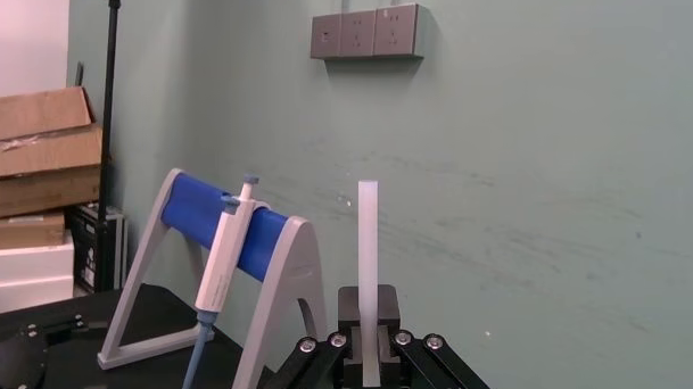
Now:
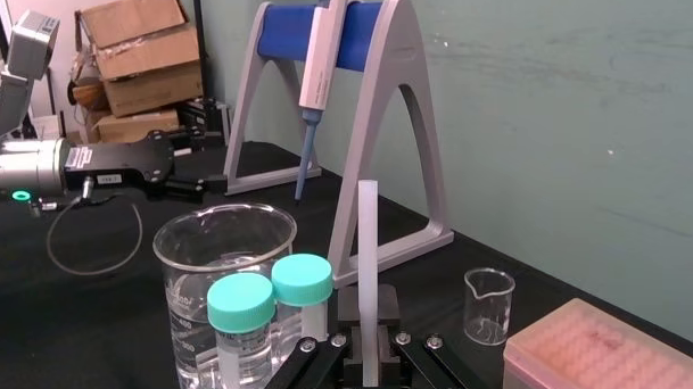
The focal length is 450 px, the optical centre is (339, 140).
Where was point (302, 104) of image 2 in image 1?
[198, 305]
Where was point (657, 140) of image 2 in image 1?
[524, 330]
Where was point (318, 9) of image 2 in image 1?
[224, 215]
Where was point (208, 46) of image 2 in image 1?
[113, 148]
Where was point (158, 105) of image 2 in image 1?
[44, 207]
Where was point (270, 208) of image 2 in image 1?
out of view
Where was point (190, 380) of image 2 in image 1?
out of view
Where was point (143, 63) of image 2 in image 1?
[35, 162]
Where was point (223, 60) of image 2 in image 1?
[127, 167]
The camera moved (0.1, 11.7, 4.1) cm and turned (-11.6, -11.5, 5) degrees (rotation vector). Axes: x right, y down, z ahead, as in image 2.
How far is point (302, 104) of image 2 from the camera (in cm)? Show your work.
Same point in image 1: (198, 305)
Lens distortion: small
With the camera's turn undone = (198, 305) rotated by (11.6, 11.5, -5) degrees = (307, 210)
Parallax in y = 210 - 104 = 106 px
Pixels from centre = 210 - 140 = 70 px
Depth = (focal length * move down - pixels from centre * move ahead) / parallax = (450 * 11.7 - 70 * 4.1) / 106 = (5265 - 287) / 106 = 4978 / 106 = 47.0 cm
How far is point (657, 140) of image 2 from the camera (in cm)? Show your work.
Same point in image 1: (524, 330)
Lens distortion: small
With the camera's turn undone = (524, 330) rotated by (11.6, 11.5, -5) degrees = (638, 223)
Parallax in y = 223 - 140 = 83 px
Pixels from centre = 223 - 140 = 83 px
Depth = (focal length * move down - pixels from centre * move ahead) / parallax = (450 * 11.7 - 83 * 4.1) / 83 = (5265 - 340.3) / 83 = 4924.7 / 83 = 59.3 cm
